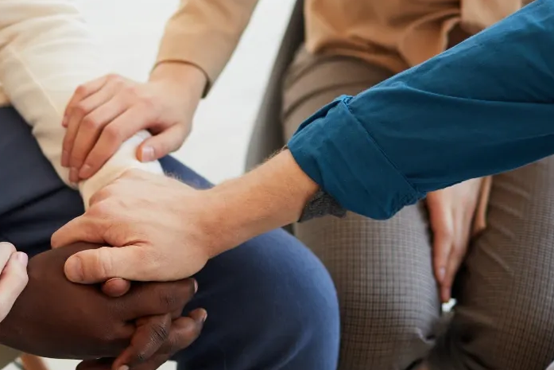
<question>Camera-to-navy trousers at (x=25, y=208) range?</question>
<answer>~1.27 metres</answer>
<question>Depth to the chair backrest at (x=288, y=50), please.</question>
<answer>~1.53 metres</answer>
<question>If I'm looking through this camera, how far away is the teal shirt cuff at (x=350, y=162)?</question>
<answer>~1.13 metres</answer>
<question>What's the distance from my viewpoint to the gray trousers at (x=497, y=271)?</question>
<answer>~1.32 metres</answer>
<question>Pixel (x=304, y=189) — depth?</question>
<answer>~1.17 metres</answer>
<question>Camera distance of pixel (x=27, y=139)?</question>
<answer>~1.31 metres</answer>
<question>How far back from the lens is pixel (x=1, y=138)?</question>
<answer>~1.30 metres</answer>
